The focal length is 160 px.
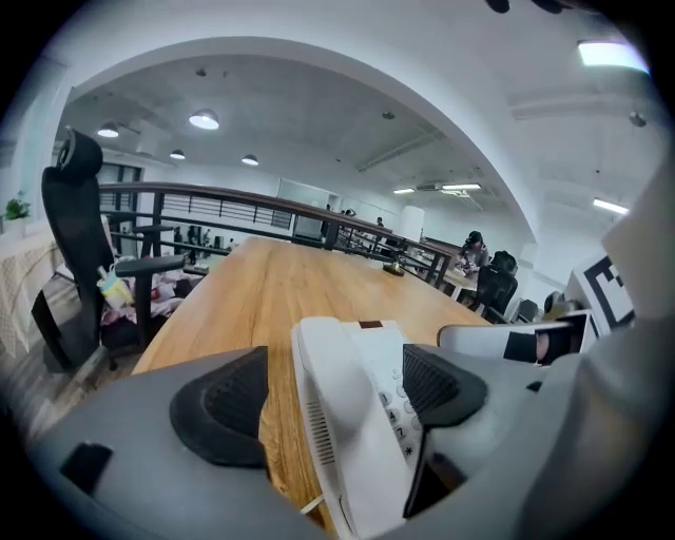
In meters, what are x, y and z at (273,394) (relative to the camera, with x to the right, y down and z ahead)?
(-0.072, 0.142, 0.143)

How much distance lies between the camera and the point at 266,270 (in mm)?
449

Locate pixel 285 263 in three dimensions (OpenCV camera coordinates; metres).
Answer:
(-0.189, -0.020, 0.550)

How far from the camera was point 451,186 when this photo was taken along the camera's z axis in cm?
349.2

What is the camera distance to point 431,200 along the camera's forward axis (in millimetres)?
5606

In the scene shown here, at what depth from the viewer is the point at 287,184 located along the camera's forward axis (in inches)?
229.61

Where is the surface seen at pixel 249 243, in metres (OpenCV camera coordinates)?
(-0.407, -0.117, 0.669)

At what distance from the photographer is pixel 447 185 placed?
361.2 cm

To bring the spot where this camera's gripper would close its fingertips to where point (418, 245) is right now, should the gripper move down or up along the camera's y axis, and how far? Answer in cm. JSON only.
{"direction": "up", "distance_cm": 25.8}

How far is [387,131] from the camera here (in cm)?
305.1

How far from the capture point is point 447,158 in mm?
3015

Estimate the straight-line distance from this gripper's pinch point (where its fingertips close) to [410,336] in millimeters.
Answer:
281

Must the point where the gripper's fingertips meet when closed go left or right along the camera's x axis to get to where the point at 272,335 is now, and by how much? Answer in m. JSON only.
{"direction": "left", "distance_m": 0.111}

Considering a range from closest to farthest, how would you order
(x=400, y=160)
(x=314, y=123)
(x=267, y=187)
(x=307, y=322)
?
(x=307, y=322), (x=314, y=123), (x=400, y=160), (x=267, y=187)

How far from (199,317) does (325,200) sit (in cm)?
703.2

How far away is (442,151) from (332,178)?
414.3cm

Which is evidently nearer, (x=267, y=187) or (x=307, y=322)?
(x=307, y=322)

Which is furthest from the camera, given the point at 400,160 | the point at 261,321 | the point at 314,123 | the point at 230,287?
the point at 400,160

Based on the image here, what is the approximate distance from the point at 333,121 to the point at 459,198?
4.287m

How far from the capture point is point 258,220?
5720 mm

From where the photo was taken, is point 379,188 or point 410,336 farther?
point 379,188

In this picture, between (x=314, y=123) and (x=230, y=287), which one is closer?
(x=230, y=287)

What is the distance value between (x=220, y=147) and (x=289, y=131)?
2643 mm

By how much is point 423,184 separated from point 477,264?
396.9 cm

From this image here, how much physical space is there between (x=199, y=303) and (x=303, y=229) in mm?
6944

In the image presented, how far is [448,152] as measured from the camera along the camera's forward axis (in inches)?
109.09

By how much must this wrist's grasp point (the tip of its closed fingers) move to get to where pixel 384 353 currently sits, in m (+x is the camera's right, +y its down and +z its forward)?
(0.046, 0.047, 0.060)
